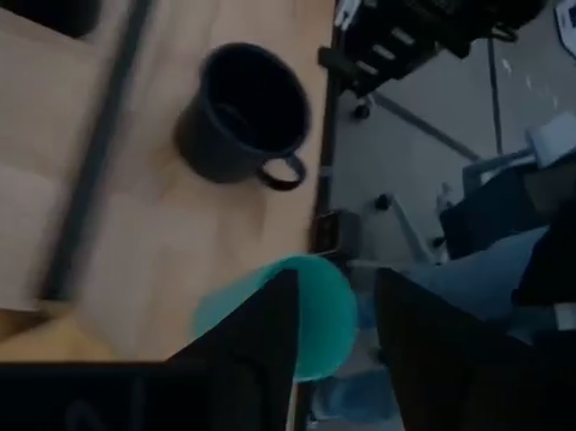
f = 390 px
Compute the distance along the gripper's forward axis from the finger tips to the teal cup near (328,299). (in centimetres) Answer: approximately 15.4 cm
